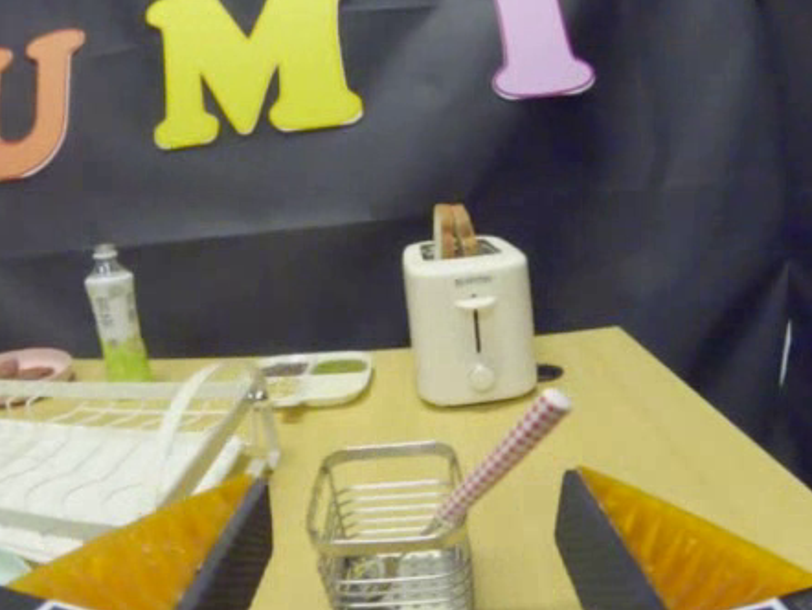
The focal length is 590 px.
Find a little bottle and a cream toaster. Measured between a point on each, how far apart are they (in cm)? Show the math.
Little bottle: pixel (107, 283), depth ~ 66.7 cm
Cream toaster: pixel (467, 293), depth ~ 58.0 cm
Offset across the image ~ 43.9 cm
Depth offset = 66.7 - 58.0 = 8.7 cm
Straight-line distance = sqrt(offset across the image**2 + depth offset**2) = sqrt(43.9**2 + 8.7**2) = 44.8 cm
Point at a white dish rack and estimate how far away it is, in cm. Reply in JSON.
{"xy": [10, 462], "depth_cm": 42.9}
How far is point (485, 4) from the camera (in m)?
0.880
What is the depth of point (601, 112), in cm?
88.2
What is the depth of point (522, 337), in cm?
59.6
